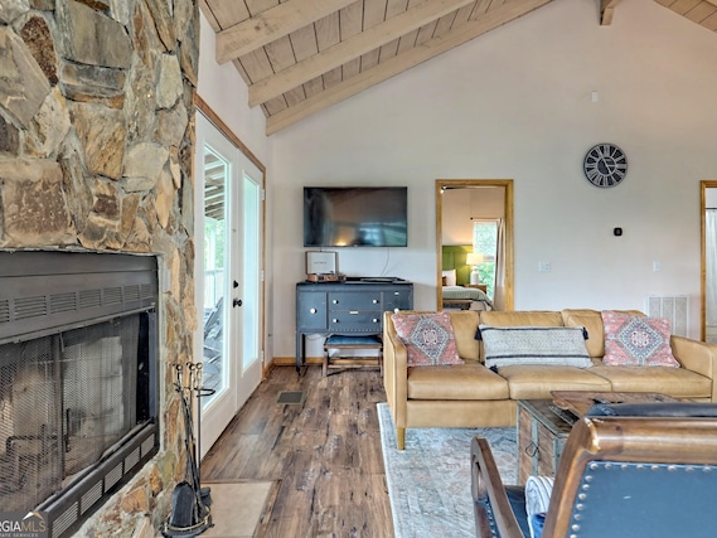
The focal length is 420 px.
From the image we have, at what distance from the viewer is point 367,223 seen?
187 inches

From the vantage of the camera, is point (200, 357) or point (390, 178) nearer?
point (200, 357)

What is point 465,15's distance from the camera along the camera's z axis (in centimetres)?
437

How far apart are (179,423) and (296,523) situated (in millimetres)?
701

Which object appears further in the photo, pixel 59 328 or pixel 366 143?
pixel 366 143

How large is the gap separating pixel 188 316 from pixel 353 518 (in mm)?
1231

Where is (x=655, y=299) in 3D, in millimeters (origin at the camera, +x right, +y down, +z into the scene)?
(3500, 355, 4880)

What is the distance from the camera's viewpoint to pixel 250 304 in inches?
157

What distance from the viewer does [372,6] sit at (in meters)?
3.32

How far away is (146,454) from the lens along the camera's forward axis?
169 centimetres

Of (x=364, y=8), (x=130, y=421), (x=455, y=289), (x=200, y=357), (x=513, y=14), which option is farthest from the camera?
(x=455, y=289)

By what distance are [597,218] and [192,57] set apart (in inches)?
182

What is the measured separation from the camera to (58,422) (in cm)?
132

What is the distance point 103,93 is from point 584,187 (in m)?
4.97

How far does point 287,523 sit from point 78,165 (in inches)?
66.2

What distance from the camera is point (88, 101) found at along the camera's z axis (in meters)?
1.32

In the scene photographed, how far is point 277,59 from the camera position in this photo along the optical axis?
3.47 metres

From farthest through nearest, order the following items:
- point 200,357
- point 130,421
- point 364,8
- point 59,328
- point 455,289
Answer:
point 455,289, point 364,8, point 200,357, point 130,421, point 59,328

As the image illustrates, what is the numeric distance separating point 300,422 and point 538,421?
6.01ft

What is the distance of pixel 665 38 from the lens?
4907mm

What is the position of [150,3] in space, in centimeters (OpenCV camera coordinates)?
(-81, -103, 167)

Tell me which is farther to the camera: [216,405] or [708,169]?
[708,169]

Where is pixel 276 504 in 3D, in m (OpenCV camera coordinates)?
(-0.40, 1.16, 2.09)
